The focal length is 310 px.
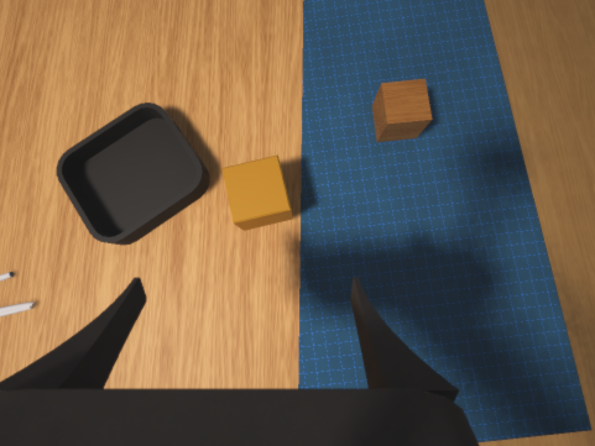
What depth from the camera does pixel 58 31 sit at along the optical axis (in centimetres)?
32.6

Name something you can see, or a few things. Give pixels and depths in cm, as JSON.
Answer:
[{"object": "tray", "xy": [132, 174], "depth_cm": 29.6}, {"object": "block", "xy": [257, 193], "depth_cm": 24.6}]

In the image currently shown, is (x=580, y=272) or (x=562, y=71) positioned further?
(x=562, y=71)

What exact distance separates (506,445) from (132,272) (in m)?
1.026

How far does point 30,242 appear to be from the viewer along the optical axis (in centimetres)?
29.1

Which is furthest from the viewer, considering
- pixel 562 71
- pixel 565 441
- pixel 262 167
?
pixel 562 71

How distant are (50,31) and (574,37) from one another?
4.494ft

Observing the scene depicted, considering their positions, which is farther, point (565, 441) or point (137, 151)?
point (565, 441)

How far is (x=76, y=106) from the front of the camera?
0.312 metres

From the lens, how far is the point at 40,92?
12.40 inches

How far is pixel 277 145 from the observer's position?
30.2cm

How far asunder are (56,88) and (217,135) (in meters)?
0.177

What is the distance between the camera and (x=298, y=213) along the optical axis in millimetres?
291

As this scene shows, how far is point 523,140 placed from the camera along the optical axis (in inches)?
37.52

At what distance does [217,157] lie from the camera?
30.1 centimetres

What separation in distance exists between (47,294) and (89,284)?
4.0cm

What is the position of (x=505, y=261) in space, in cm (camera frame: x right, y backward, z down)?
(18.3, -28.1, 3.4)

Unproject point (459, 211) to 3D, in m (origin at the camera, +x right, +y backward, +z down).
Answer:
(0.147, -0.289, -0.010)
